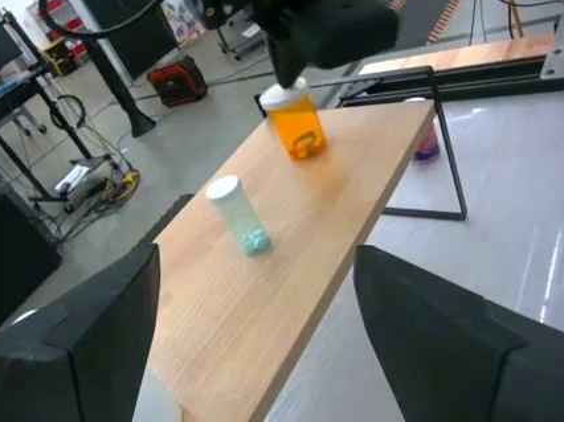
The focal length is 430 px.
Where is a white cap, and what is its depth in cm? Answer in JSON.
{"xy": [278, 97], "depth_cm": 39.4}
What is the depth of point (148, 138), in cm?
367.1
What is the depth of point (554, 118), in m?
0.50
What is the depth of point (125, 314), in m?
0.08
